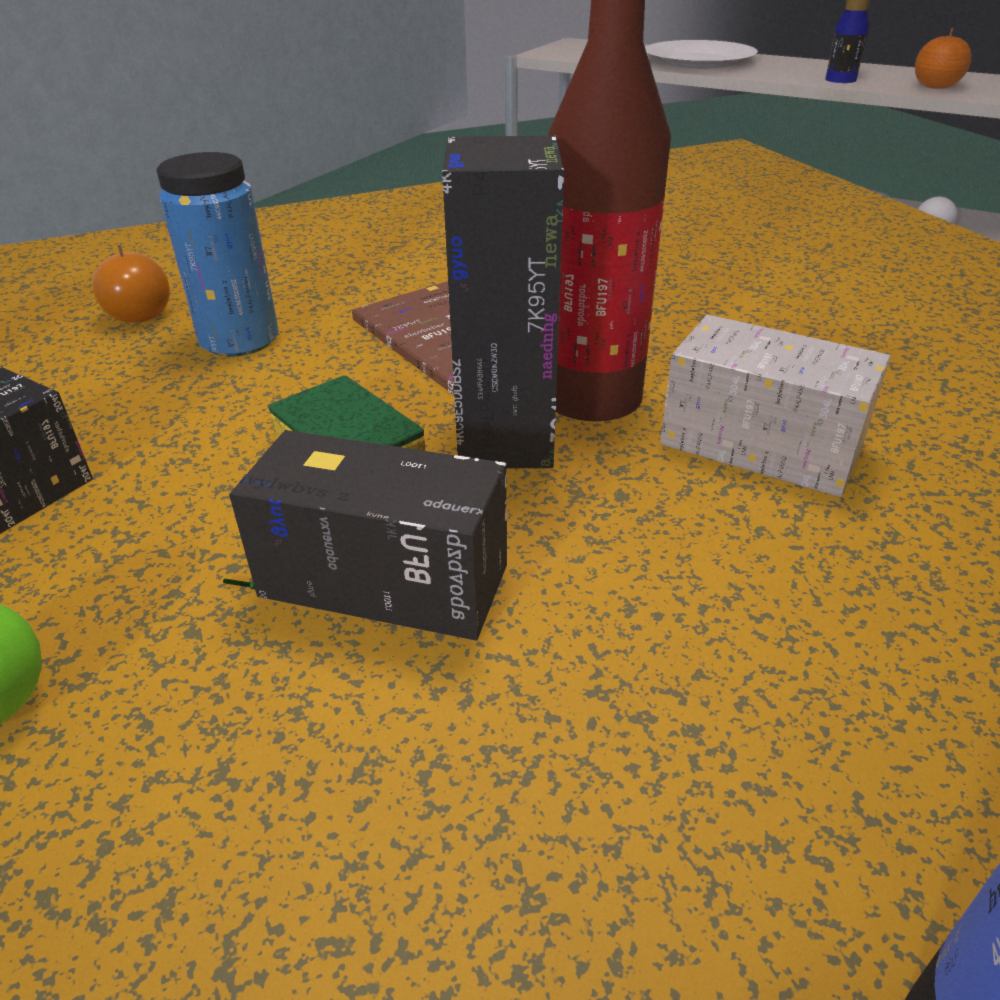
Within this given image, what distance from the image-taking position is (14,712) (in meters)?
0.381

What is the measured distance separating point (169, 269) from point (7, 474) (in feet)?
1.303

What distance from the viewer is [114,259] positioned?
2.286ft

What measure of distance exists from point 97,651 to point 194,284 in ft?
1.063

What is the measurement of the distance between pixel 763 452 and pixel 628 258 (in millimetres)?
152

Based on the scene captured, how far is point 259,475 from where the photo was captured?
0.421 meters

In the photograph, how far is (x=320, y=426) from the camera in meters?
0.540

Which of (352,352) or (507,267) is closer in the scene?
(507,267)

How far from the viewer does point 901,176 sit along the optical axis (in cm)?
404.4

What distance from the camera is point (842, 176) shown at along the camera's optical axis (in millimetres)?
4055

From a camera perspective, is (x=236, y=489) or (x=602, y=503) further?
(x=602, y=503)

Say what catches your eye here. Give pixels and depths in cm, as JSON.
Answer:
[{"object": "jar", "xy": [218, 251], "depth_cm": 61.7}]

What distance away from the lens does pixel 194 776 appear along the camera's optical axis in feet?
1.204

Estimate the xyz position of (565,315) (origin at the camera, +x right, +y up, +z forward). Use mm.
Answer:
(44, 124, 551)

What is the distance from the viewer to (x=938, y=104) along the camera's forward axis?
3.663 feet

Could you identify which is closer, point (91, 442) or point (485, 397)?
point (485, 397)

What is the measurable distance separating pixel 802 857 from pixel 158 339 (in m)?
0.624

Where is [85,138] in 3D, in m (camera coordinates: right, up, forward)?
(-1.547, 1.349, 3.057)
